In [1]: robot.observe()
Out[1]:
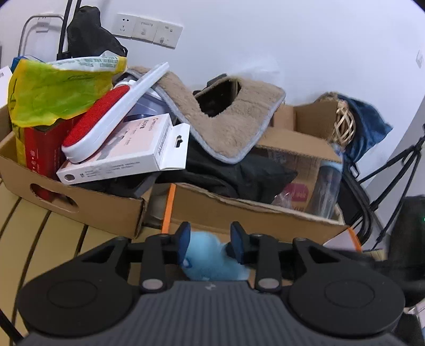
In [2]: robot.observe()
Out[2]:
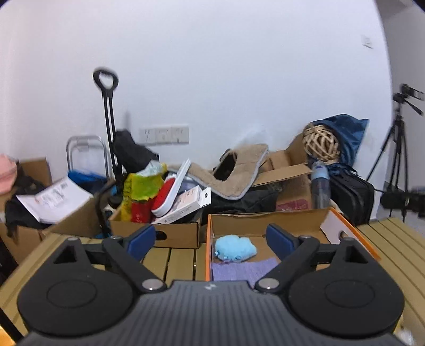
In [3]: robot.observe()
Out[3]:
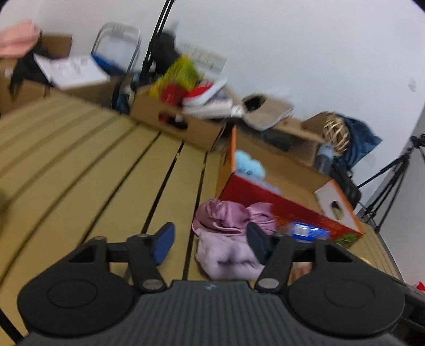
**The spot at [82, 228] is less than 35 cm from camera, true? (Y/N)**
Y

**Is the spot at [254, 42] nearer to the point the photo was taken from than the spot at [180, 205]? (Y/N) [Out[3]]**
N

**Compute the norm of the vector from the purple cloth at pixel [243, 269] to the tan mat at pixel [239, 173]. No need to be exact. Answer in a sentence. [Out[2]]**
I'd say 34 cm.

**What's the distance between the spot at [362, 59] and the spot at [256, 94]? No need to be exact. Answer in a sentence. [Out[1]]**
I'd say 69 cm.

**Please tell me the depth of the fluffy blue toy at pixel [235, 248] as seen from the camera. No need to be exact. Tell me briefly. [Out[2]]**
Roughly 39 cm from the viewpoint.

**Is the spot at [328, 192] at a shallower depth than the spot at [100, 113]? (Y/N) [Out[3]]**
N

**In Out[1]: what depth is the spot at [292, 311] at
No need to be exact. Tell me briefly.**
About 5 cm.

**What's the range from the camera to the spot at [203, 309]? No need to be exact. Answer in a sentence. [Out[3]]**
It's about 5 cm away.

